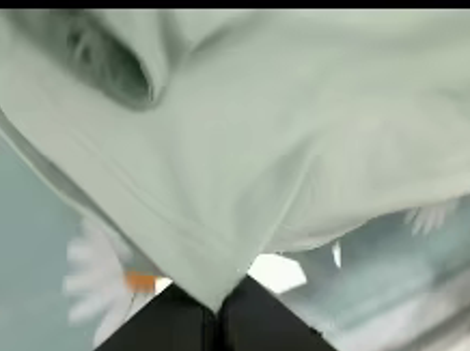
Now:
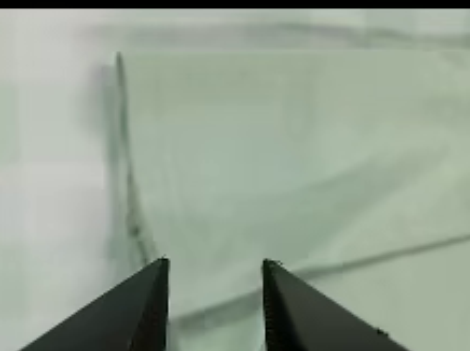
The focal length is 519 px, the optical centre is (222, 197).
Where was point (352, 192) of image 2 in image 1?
out of view
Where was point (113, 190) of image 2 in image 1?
out of view
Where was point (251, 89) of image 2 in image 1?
out of view
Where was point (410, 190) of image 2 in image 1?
out of view
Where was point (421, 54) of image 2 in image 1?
out of view
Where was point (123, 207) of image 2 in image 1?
out of view
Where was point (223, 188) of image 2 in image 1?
out of view
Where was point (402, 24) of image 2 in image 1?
out of view
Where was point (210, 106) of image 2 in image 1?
out of view
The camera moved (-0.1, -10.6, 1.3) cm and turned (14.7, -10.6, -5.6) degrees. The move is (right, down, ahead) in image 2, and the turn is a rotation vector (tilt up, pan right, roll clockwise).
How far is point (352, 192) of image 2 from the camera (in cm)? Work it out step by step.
Same point in image 1: out of view, so can't triangulate
Depth by eye ≈ 31.8 cm
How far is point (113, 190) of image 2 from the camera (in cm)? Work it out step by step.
Same point in image 1: out of view, so can't triangulate
Depth by eye ≈ 26.2 cm
